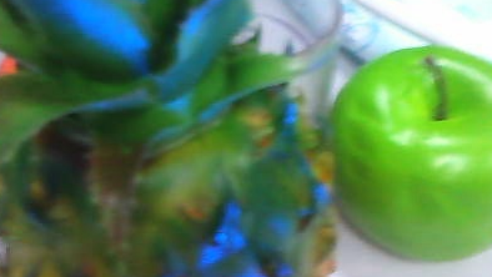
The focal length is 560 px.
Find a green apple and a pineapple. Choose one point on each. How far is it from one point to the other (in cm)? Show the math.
Green apple: pixel (437, 151), depth ≈ 19.8 cm
Pineapple: pixel (159, 175), depth ≈ 12.0 cm
Difference in the image plane ≈ 9.2 cm
Depth difference = 19.8 - 12.0 = 7.8 cm
Distance = sqrt(difference in the image plane^2 + depth difference^2) = sqrt(9.2^2 + 7.8^2) = 12.1 cm
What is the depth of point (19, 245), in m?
0.137
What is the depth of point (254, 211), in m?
0.123
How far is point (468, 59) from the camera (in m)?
0.222
